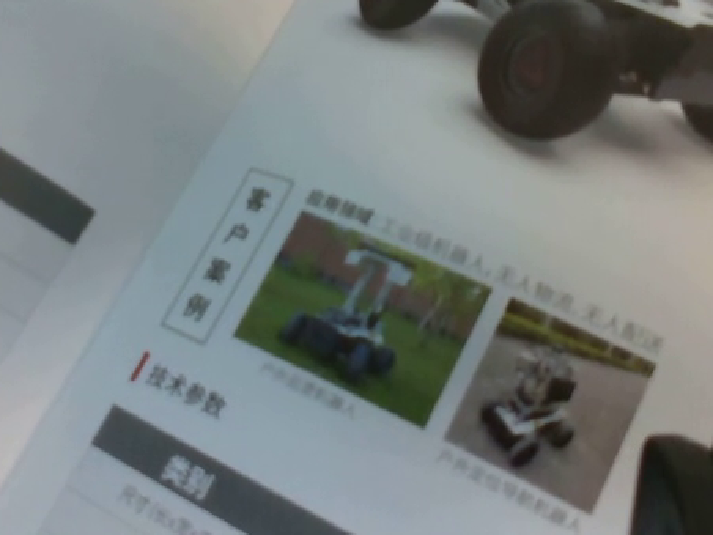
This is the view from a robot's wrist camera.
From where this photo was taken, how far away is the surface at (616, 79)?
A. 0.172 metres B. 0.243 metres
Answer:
A
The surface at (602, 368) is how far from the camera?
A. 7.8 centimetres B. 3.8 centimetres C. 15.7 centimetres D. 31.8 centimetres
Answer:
C
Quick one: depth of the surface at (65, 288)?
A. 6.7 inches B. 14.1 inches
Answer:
A
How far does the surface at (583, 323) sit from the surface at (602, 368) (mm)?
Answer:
8 millimetres.
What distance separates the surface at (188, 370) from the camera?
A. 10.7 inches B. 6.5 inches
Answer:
B
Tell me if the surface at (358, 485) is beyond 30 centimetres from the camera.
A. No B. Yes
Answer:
A
